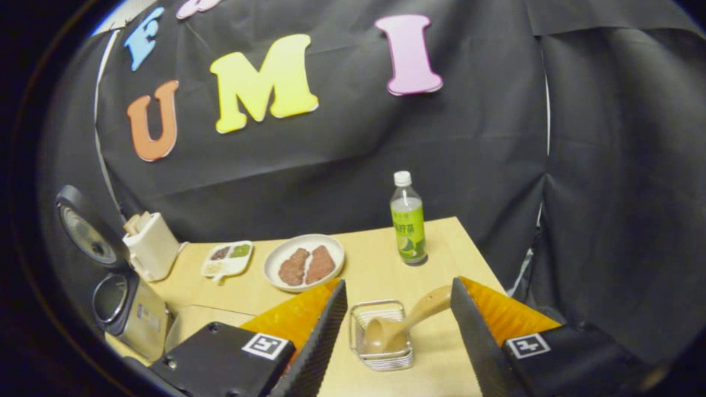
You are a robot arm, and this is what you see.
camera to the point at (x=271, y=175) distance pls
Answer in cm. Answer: 75.9 cm
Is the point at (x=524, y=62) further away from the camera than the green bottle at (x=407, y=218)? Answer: yes
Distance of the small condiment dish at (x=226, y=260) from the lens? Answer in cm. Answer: 60.0 cm
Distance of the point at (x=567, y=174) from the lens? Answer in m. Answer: 0.556 m
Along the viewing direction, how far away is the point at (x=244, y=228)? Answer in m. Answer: 0.836 m
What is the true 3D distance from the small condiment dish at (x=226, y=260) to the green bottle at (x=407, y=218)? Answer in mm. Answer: 517 mm
